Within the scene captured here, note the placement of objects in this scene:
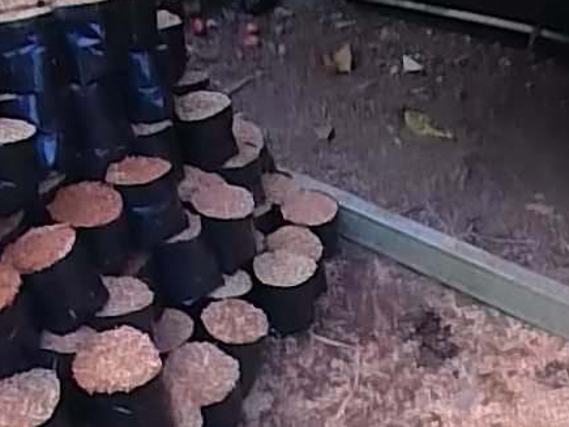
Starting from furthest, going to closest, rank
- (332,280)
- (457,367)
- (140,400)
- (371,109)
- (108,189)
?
(371,109) > (332,280) > (457,367) > (108,189) > (140,400)

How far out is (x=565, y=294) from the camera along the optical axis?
3.551ft

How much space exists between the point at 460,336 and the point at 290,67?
1.15 metres

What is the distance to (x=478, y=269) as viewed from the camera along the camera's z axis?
115.0 cm

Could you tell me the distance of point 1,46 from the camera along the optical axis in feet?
3.06

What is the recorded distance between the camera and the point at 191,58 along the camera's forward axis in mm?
1952

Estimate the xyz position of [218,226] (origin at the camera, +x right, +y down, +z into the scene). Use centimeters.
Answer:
(-9.6, 1.9, 104.6)

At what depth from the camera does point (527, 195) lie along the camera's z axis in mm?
1380

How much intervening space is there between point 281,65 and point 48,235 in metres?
1.34

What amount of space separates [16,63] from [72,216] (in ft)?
0.71

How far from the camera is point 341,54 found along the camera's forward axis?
73.36 inches

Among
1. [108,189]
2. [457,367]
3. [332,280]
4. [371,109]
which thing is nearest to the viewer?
[108,189]

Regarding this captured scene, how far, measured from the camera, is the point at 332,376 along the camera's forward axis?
1058mm

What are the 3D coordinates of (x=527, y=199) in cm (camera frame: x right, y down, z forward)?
(45.1, -2.6, 137.4)

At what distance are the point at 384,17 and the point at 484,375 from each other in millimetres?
1256

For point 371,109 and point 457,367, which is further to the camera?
point 371,109

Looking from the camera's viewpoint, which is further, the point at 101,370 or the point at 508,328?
the point at 508,328

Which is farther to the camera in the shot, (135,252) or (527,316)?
(527,316)

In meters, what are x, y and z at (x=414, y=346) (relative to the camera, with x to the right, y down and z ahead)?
(0.197, 0.203, 1.112)

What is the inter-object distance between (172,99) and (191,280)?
29.7cm

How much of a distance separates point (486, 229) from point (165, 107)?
624 mm

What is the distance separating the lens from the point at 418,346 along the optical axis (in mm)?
1111

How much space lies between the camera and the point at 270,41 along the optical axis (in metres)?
2.07
